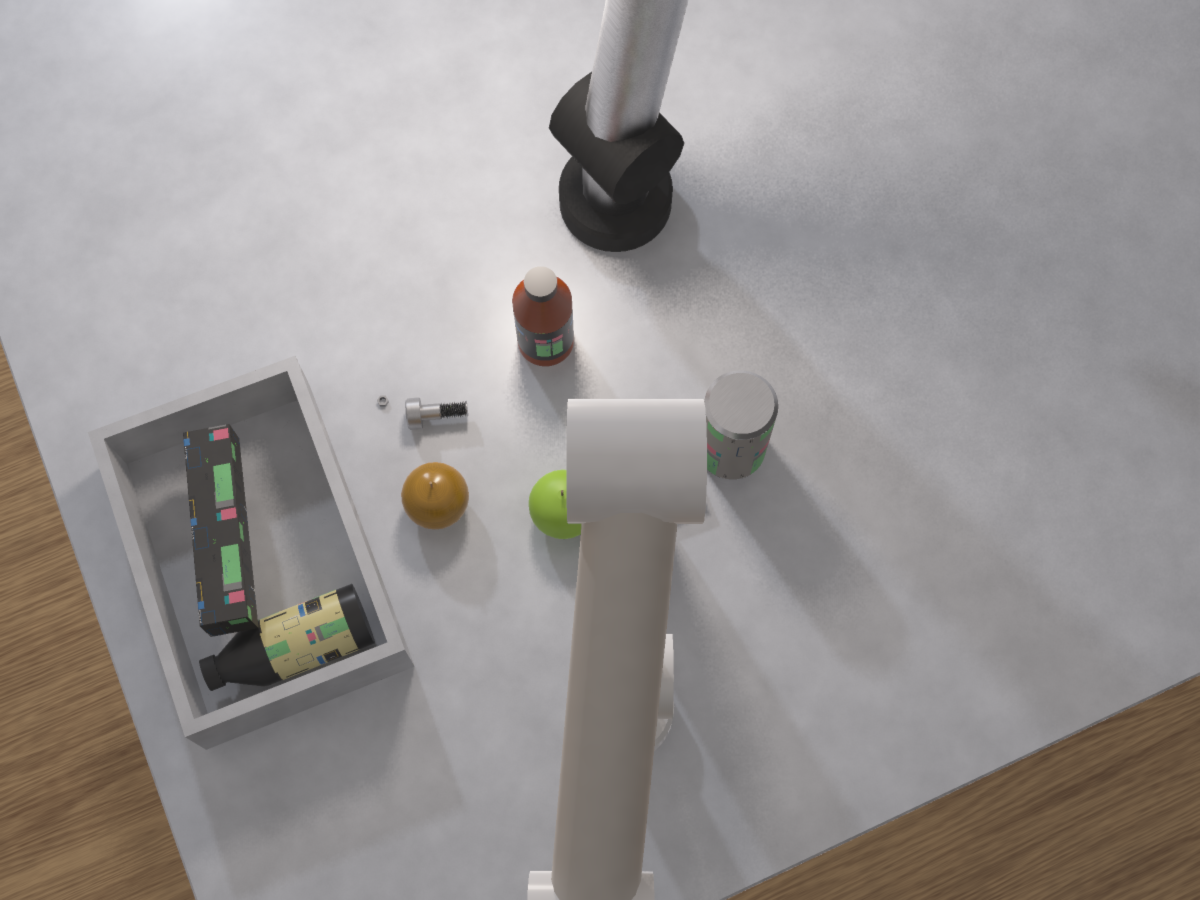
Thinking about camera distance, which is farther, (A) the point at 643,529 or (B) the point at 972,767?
(B) the point at 972,767

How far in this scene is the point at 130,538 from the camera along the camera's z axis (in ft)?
4.53

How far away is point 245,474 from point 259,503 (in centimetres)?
3.3

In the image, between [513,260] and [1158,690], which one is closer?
[1158,690]

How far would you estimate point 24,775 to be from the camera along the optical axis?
2.19 meters

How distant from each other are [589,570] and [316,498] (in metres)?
0.67

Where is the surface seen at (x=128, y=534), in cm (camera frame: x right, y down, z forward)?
(-42.2, 7.6, 138.2)

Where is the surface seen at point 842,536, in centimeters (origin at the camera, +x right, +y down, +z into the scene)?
(22.9, 8.2, 145.7)

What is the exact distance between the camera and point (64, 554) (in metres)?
2.29

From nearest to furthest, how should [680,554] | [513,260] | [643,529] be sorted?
[643,529] → [680,554] → [513,260]

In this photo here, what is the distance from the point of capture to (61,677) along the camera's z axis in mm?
2232

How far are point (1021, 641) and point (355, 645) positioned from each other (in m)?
0.61

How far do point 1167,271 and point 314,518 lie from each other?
877 mm

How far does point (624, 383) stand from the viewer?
150.9cm

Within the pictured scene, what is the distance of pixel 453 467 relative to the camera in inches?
56.89

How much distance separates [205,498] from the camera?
138.4cm

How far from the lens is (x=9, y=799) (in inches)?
85.63
